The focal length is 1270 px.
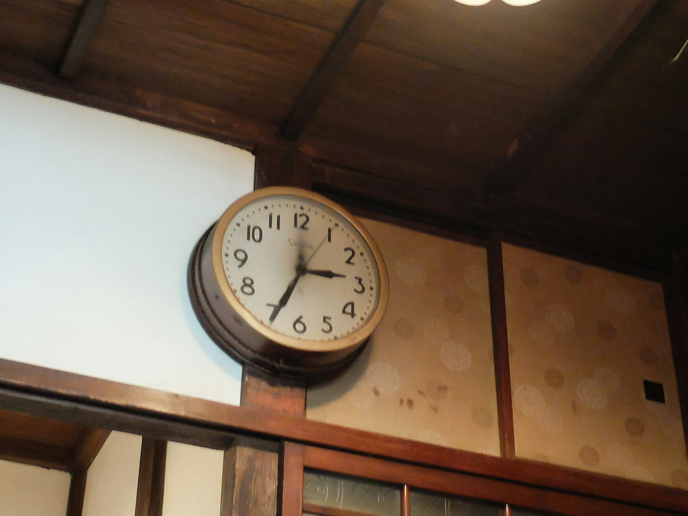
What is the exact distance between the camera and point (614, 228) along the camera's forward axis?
4236 millimetres

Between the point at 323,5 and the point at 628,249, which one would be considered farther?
the point at 628,249

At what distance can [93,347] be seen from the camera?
332 cm

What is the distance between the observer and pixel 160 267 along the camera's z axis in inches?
139

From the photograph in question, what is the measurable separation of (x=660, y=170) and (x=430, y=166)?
74 cm

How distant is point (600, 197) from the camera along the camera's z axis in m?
4.16

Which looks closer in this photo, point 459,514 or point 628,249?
point 459,514

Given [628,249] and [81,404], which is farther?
[628,249]

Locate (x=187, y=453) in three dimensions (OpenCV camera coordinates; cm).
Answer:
(-53, 66, 435)

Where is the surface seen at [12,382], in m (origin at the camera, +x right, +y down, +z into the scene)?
(-0.81, 0.30, 3.16)

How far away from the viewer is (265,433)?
3358 mm

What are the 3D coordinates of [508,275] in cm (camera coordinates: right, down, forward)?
(52, 6, 399)

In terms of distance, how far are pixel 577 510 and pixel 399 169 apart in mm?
1171

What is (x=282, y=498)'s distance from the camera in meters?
3.31

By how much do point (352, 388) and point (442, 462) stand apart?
1.06 feet

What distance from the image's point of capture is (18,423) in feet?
17.6

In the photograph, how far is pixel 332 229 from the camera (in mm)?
3695

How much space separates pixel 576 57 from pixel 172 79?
1187 mm

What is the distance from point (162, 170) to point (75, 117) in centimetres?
29

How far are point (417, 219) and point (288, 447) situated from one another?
0.95 meters

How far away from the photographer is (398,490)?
3.46 meters
